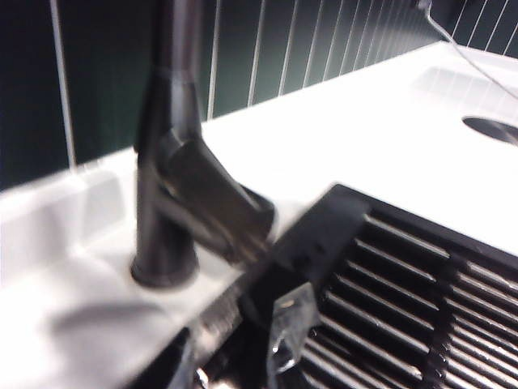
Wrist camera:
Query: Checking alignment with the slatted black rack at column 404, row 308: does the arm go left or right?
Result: right
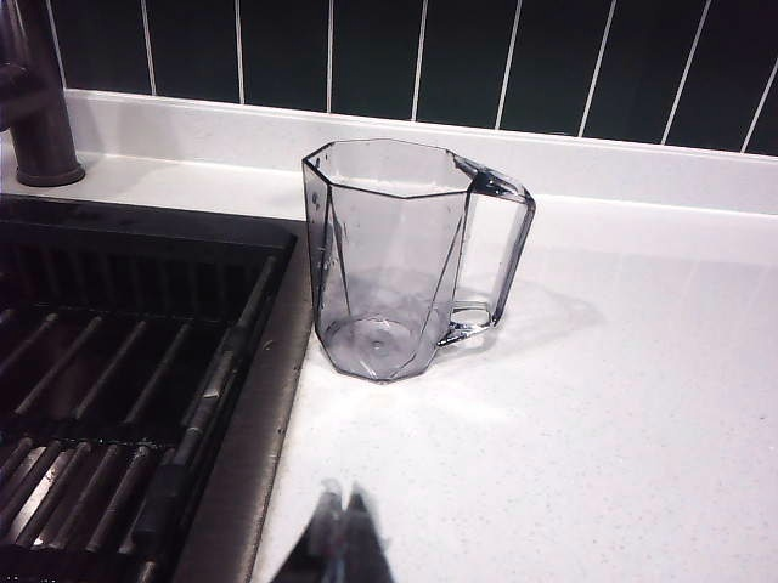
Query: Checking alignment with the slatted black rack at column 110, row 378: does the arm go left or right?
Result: left
